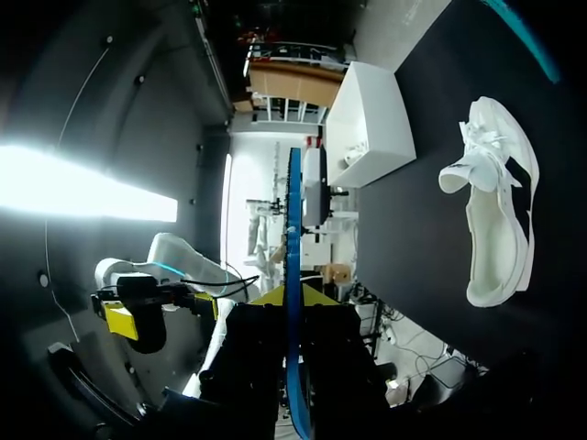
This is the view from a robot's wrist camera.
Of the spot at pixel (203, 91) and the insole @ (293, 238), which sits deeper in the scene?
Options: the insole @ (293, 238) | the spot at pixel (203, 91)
the spot at pixel (203, 91)
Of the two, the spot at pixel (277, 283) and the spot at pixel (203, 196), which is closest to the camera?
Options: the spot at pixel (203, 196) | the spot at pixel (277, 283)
the spot at pixel (277, 283)
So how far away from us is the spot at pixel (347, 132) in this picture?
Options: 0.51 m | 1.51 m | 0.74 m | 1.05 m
0.74 m
